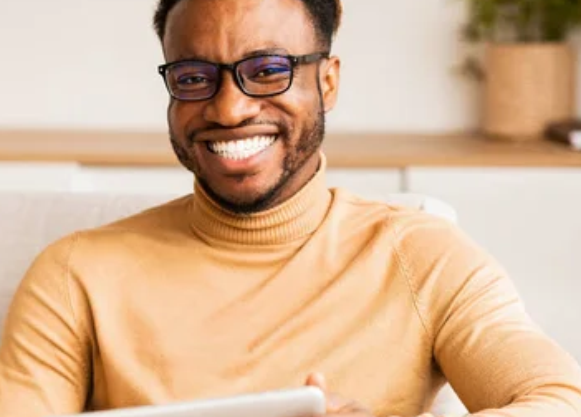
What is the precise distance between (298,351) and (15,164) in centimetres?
136

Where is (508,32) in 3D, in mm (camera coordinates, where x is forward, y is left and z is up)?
(3322, -480, 388)

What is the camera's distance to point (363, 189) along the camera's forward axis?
2.94 meters

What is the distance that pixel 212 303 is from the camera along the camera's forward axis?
183 centimetres

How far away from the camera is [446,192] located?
2931 millimetres

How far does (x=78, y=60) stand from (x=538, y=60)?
3.44ft

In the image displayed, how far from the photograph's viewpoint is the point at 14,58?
345cm

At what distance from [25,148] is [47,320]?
129 centimetres

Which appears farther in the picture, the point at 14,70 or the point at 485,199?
the point at 14,70

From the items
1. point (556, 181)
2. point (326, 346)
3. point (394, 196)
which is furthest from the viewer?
point (556, 181)

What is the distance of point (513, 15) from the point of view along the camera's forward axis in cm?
329

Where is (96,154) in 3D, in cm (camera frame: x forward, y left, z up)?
(299, 39, 11)

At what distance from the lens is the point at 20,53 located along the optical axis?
3.45 meters

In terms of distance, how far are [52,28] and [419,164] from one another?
1.01 m

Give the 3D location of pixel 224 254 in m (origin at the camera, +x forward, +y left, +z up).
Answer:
(1.87, 0.08, -0.06)

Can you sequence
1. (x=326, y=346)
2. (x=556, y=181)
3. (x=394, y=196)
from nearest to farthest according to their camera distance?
(x=326, y=346), (x=394, y=196), (x=556, y=181)

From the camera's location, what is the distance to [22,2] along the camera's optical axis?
343 centimetres

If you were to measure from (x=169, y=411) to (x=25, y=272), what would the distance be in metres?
0.72

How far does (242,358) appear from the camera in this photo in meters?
1.79

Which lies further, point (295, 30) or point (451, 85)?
point (451, 85)

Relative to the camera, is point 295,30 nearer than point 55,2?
Yes

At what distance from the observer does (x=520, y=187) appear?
291 cm

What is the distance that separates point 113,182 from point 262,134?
1226 millimetres
